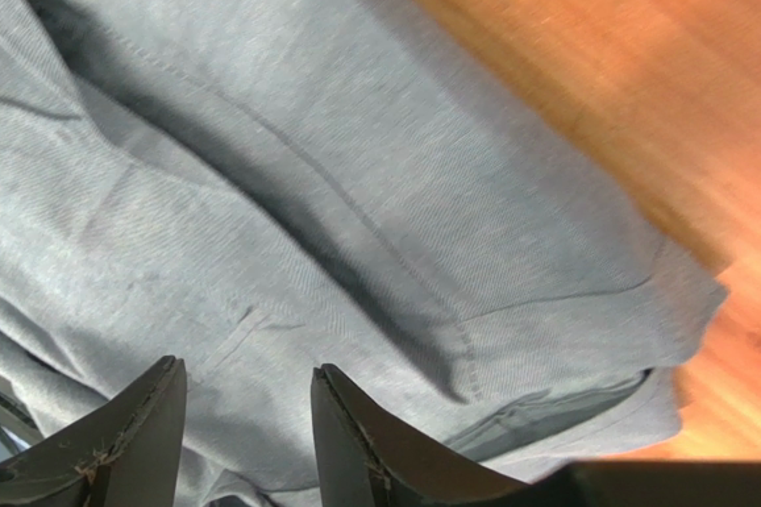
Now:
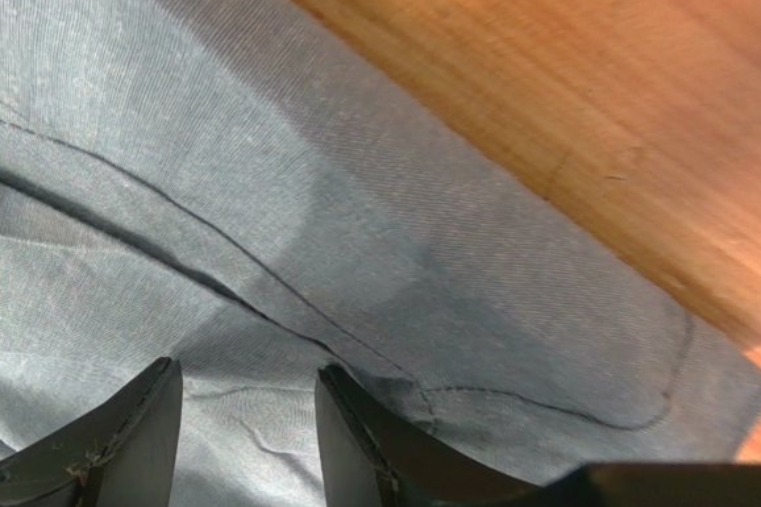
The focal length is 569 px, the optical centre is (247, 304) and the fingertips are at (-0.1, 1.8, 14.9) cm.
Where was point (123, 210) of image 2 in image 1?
[252, 149]
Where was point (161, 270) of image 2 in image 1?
[262, 219]
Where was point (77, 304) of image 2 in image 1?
[191, 235]
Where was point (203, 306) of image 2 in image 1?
[285, 256]
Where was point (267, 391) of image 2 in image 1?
[331, 325]
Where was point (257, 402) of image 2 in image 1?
[322, 335]
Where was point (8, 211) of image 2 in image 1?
[160, 152]
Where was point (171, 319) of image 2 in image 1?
[259, 261]
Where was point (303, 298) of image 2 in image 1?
[376, 228]
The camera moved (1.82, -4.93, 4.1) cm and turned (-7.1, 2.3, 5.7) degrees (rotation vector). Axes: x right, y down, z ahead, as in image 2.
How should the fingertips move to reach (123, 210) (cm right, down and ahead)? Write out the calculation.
In image 1: (252, 149)
Lens distortion: small
Corrected for the turn = (252, 149) rotated by (7.1, -2.3, -5.7) degrees = (209, 72)
Disparity in y = 72 - 210 = -138 px
Pixels from centre = 72 - 304 = -232 px
Depth = (focal length · move down - pixels from centre · move ahead) / disparity = (569 · (-4.93) - (-232) · 4.1) / (-138) = (-2805.17 - (-951.2)) / (-138) = -1853.97 / (-138) = 13.4 cm
Right of the camera = (x - centre x) · depth / focal length = (123 - 247) · 13.4 / 569 = -2.9 cm
Down from the camera = (y - centre y) · depth / focal length = (210 - 304) · 13.4 / 569 = -2.2 cm
Offset = (right, down, depth) - fingertips = (-2.9, -2.2, 13.4) - (-0.1, 1.8, 14.9) = (-2.8, -4.0, -1.5) cm
Between the fingers? no
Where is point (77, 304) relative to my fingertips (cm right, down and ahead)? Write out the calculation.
In image 1: (191, 235)
Lens distortion: small
Corrected for the turn = (191, 235) rotated by (7.1, -2.3, -5.7) degrees = (156, 169)
Disparity in y = 169 - 304 = -135 px
Pixels from centre = 169 - 304 = -135 px
Depth = (focal length · move down - pixels from centre · move ahead) / disparity = (569 · (-4.93) - (-135) · 4.1) / (-135) = (-2805.17 - (-553.5)) / (-135) = -2251.67 / (-135) = 16.7 cm
Right of the camera = (x - centre x) · depth / focal length = (77 - 247) · 16.7 / 569 = -5.0 cm
Down from the camera = (y - centre y) · depth / focal length = (304 - 304) · 16.7 / 569 = 0.0 cm
Offset = (right, down, depth) - fingertips = (-5.0, 0.0, 16.7) - (-0.1, 1.8, 14.9) = (-4.9, -1.8, 1.8) cm
Between the fingers? no
